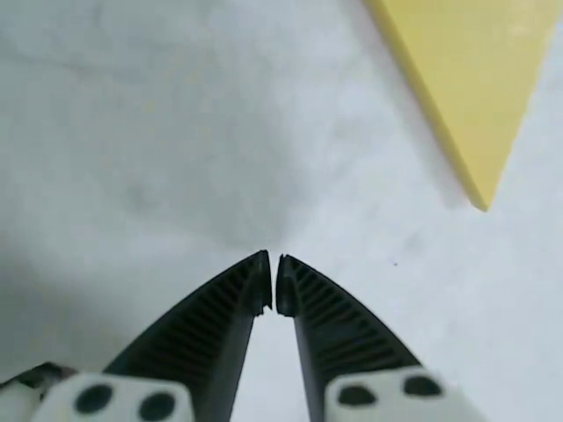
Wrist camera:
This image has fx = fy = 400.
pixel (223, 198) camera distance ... 5 in
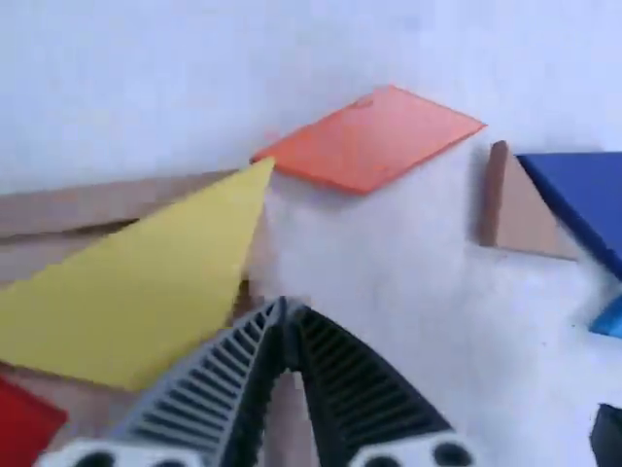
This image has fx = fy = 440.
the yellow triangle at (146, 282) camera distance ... 4 in
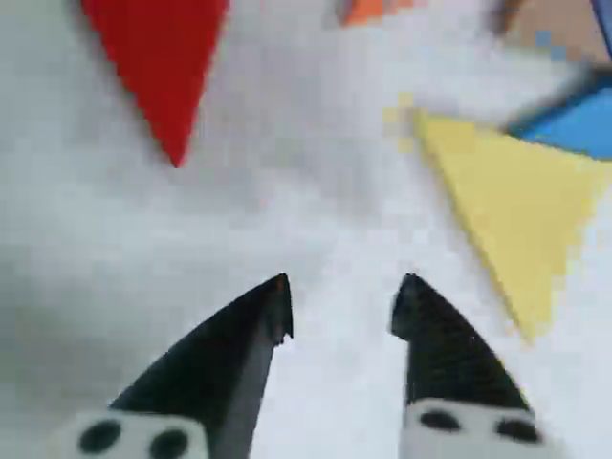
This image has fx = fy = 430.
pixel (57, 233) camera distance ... 6 in
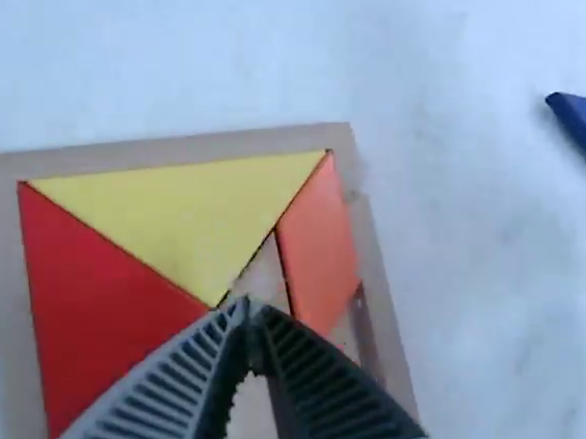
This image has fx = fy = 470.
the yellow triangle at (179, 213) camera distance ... 6 in
